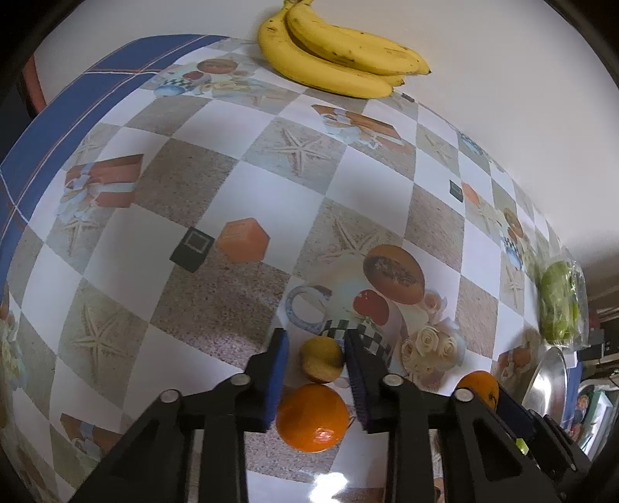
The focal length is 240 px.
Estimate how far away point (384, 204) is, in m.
0.175
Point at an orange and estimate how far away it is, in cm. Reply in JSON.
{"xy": [312, 418], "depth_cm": 9.2}
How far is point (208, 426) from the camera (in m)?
0.052
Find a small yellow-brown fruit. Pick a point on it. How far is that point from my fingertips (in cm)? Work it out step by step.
Where the fingertips would meet: at (313, 334), depth ≈ 13.1 cm
Small yellow-brown fruit: at (321, 359), depth ≈ 11.1 cm
Ahead = object depth − fingertip depth = 11.1 − 13.1 = -2.0 cm
Right of the fingertips ≈ 0.4 cm
Down from the fingertips ≈ 0.8 cm
Distance = √(ahead² + right² + down²) = √((-2.0)² + 0.4² + 0.8²) = 2.2 cm
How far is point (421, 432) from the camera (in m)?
0.050
